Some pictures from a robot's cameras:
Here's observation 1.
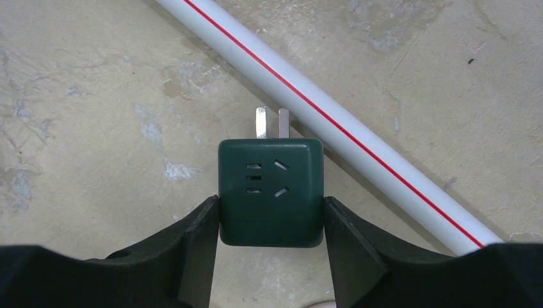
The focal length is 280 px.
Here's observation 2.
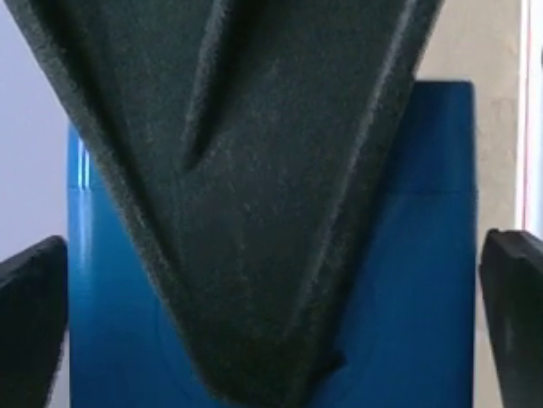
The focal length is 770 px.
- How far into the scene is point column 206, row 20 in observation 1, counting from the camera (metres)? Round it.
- About 0.18 m
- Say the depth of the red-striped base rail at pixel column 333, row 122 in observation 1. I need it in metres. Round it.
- About 0.17 m
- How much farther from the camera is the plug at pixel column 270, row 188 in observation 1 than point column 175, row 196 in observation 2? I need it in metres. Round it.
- 0.05 m
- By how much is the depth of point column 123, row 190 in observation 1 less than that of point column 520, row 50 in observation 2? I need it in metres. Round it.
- 0.34 m
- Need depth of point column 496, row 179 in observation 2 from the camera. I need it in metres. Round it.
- About 0.54 m
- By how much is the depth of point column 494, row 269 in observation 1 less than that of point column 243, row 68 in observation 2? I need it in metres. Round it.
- 0.05 m
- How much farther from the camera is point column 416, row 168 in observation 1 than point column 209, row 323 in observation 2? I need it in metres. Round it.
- 0.07 m
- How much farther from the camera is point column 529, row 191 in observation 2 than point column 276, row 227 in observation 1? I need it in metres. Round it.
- 0.34 m
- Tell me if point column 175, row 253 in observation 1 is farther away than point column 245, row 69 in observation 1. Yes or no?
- No
